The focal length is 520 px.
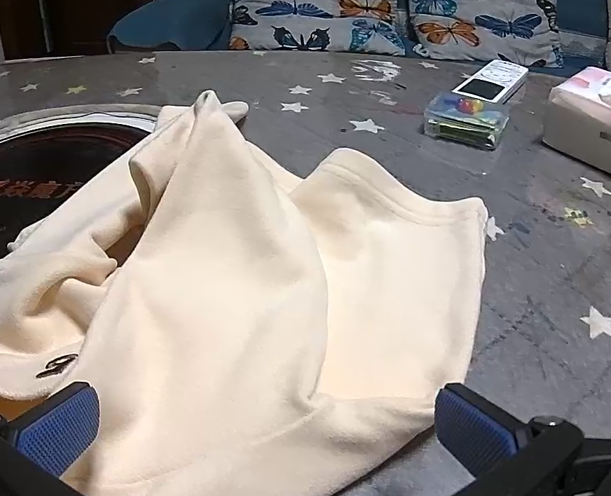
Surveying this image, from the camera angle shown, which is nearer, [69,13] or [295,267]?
[295,267]

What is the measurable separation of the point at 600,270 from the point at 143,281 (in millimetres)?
256

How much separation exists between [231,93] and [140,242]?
0.296m

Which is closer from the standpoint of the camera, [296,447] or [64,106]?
[296,447]

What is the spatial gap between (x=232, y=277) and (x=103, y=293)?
0.057 m

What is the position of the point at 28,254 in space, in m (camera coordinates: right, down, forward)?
(-0.123, 0.002, 0.209)

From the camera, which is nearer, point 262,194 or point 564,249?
point 262,194

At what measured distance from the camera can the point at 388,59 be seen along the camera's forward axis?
58.5cm

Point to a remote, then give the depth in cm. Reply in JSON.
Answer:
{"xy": [491, 82], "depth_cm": 50.0}

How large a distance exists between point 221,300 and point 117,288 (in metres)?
0.044

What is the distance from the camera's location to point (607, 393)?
8.15 inches

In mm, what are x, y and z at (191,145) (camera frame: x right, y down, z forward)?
(-54, -50, 243)

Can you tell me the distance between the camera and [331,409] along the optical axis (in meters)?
0.172

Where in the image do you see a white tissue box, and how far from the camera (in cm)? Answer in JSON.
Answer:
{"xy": [600, 127], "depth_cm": 36.8}

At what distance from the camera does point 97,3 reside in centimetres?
227.8

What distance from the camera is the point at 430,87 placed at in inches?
20.16

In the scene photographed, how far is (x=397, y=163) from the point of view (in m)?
0.374

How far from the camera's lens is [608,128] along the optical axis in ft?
1.187

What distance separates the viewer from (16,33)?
2225 millimetres
